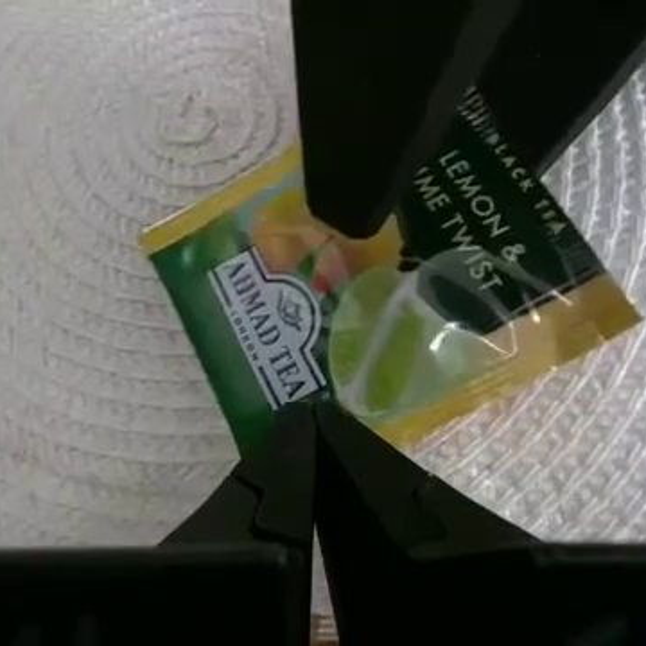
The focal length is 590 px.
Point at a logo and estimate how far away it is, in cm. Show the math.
Location: (266, 298)
Opposite edges: (243, 251), (311, 394)
Span in the image = sqrt((311 - 243)^2 + (394 - 251)^2) = 158 px
True span: about 2.9 cm
Distance from the camera = focal length * true span / span in the image = 590 * 2.9 / 158 = 10.8 cm
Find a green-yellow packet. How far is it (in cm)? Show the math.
Location: (402, 323)
Opposite edges: (207, 372), (547, 192)
Span in the image = sqrt((547 - 207)^2 + (372 - 192)^2) = 385 px
True span: about 6.7 cm
Distance from the camera = focal length * true span / span in the image = 590 * 6.7 / 385 = 10.3 cm
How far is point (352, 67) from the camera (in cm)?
6.9
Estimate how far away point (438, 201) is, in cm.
10.2
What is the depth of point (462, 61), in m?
0.067
